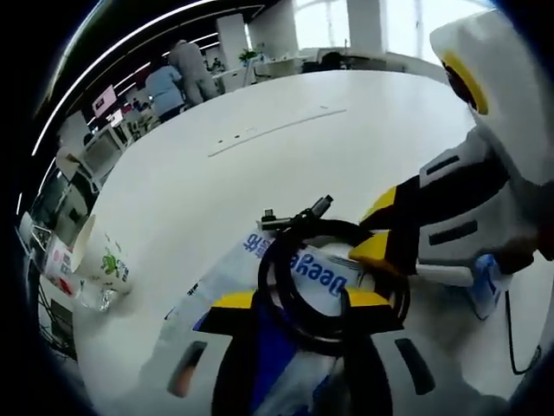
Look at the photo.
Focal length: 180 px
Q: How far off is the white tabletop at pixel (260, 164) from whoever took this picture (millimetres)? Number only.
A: 243
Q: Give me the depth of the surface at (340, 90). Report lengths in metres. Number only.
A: 0.453
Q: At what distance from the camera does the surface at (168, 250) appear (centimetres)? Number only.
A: 17.2
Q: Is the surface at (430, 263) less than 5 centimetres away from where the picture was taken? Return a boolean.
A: false
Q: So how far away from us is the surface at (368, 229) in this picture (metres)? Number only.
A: 0.141
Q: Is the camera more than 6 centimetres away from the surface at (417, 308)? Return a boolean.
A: true
